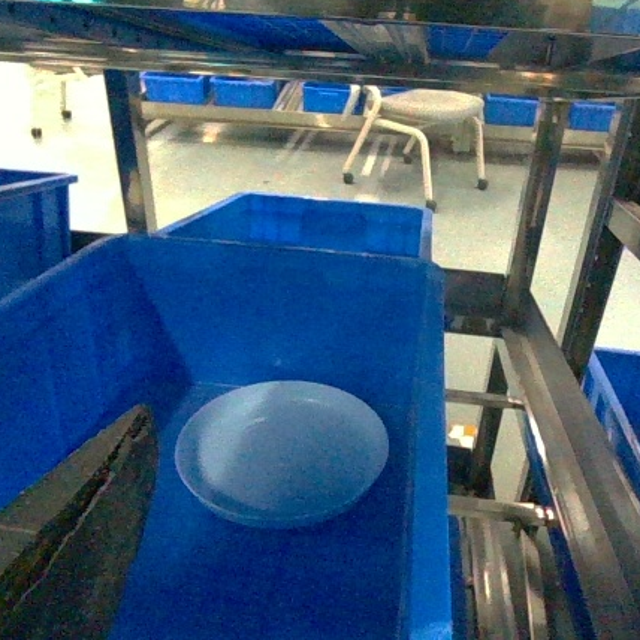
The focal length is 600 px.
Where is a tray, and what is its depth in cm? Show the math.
Location: (283, 450)
Opposite edges: (174, 454), (388, 454)
Span in pixels = 388 - 174 = 214 px
Physical span ≈ 18.4 cm
Distance = focal length × physical span / span in pixels = 600 × 18.4 / 214 = 51.6 cm
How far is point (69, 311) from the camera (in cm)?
51.0
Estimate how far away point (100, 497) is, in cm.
7.9
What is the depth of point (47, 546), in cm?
6.9
